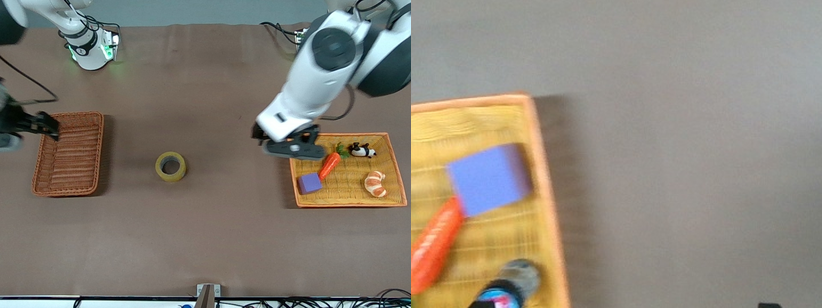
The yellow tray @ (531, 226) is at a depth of 53.0 cm.
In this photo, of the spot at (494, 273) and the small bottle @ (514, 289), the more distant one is the spot at (494, 273).
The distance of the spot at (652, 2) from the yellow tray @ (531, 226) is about 29.6 cm.
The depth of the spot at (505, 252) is 54.0 cm.
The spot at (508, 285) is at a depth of 46.6 cm.
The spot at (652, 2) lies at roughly 50.8 cm from the camera.
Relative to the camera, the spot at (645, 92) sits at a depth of 51.6 cm.
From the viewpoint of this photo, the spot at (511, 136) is 52.4 cm away.
